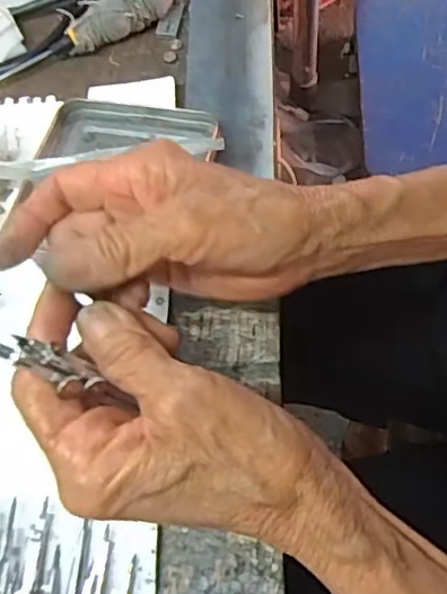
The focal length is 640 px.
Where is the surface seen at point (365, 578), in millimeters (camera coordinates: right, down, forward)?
(46, 86, 223)

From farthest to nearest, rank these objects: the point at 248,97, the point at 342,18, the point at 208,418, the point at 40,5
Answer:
the point at 342,18 → the point at 40,5 → the point at 248,97 → the point at 208,418

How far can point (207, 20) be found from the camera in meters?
0.391

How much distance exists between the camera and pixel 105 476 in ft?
0.708

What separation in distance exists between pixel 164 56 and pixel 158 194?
6.90 inches

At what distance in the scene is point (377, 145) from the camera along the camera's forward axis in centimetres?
95.8

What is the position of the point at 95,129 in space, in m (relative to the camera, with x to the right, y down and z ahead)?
(-0.074, -0.098, 0.369)

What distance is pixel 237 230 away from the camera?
0.238 m

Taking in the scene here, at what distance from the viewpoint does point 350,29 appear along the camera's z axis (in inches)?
47.74

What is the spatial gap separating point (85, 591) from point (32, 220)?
14.7 centimetres

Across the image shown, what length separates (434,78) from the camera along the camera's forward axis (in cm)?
99.1

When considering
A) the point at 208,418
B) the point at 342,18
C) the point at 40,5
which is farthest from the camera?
the point at 342,18

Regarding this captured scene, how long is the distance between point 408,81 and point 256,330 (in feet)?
2.691

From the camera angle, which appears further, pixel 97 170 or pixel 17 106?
pixel 17 106

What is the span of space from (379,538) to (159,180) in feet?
0.483

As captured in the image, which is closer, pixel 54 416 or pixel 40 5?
pixel 54 416

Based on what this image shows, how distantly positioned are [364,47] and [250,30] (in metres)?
0.753

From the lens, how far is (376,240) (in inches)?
10.52

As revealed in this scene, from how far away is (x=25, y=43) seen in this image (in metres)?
0.403

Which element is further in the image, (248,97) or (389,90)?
(389,90)

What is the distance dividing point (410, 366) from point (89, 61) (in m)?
0.314

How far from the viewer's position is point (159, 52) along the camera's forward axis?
392mm

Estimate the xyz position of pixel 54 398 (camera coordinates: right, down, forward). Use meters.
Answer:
(-0.054, 0.031, 0.228)
